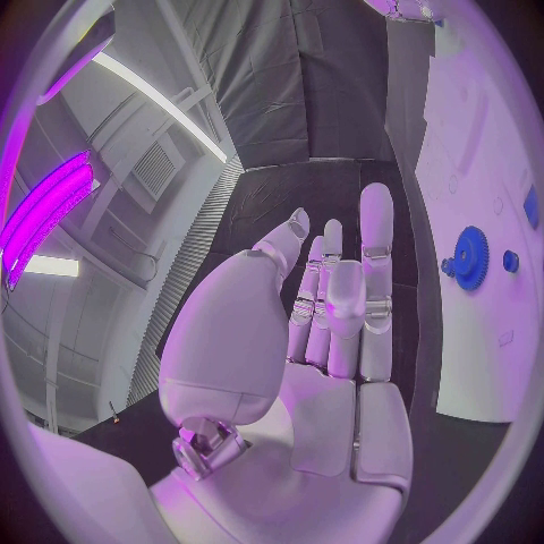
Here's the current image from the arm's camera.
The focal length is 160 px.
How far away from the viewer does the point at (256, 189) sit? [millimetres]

About 1158 millimetres.

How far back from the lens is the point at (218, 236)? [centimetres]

112.3 centimetres, roughly.

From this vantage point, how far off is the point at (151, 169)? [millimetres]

1218 millimetres, roughly.

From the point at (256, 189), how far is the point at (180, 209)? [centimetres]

About 100.4 centimetres apart.

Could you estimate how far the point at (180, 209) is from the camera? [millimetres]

Roughly 1521 millimetres.

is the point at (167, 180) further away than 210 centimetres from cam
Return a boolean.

False

